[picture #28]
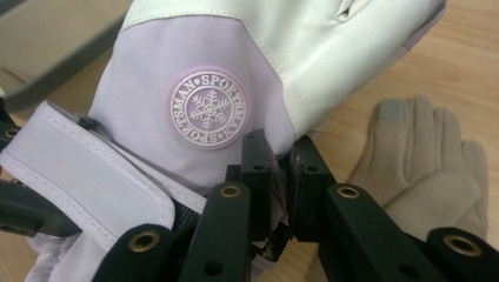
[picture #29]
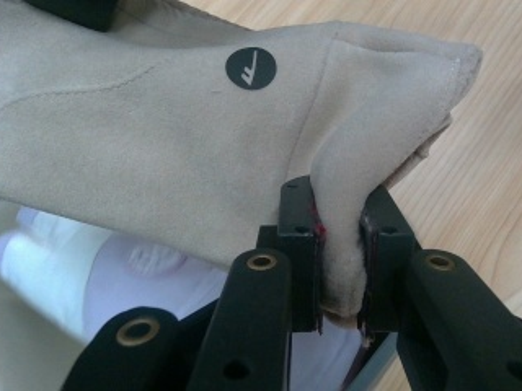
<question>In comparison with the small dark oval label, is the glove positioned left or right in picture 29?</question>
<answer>left</answer>
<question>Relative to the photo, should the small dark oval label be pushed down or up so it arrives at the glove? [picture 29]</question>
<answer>down</answer>
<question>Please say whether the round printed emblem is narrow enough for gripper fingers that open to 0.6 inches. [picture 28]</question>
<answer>no</answer>
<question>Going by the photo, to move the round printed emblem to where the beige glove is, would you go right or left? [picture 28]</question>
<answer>right</answer>
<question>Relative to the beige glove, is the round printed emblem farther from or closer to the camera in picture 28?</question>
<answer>closer</answer>
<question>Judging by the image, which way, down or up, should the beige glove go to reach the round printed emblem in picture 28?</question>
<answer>up</answer>
